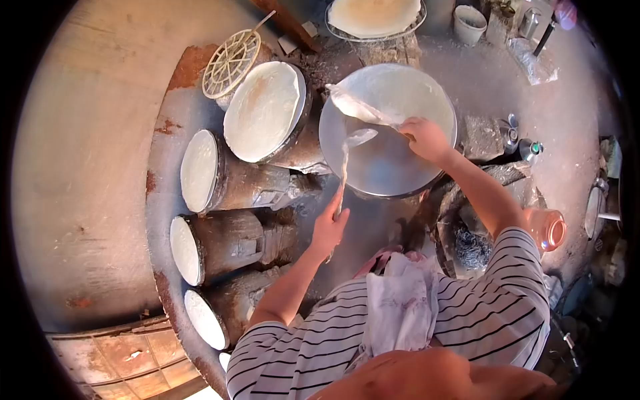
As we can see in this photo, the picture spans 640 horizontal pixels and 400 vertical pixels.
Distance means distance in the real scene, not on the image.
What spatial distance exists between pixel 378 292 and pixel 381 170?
13.38 inches

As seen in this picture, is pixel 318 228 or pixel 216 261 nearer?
pixel 318 228

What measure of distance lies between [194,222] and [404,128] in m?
0.982

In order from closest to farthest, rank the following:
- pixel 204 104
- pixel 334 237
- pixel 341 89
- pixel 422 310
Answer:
pixel 422 310 → pixel 334 237 → pixel 341 89 → pixel 204 104

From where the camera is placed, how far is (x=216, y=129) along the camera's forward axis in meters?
1.182

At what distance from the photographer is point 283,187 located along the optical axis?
1.127 meters

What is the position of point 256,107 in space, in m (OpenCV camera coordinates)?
(-0.233, -0.301, 0.643)

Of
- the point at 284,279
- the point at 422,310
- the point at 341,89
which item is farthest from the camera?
the point at 341,89

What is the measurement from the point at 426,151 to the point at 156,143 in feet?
4.281

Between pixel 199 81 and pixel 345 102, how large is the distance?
0.994m

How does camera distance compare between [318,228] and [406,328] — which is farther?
[318,228]

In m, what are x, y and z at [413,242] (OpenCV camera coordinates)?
(0.558, 0.306, 1.165)

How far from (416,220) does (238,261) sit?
1.104 m

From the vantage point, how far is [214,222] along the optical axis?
3.191ft

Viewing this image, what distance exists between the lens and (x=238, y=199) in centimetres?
86.9

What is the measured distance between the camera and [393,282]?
0.246 metres

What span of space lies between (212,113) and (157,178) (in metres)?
0.553

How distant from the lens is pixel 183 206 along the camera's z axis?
1.115 m

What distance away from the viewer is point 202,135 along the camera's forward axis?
30.50 inches

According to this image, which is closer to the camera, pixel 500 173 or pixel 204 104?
pixel 500 173

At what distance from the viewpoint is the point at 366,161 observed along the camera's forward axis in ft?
1.674

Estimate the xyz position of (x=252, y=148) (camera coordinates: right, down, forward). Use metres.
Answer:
(-0.233, -0.149, 0.637)

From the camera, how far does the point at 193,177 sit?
0.787 meters
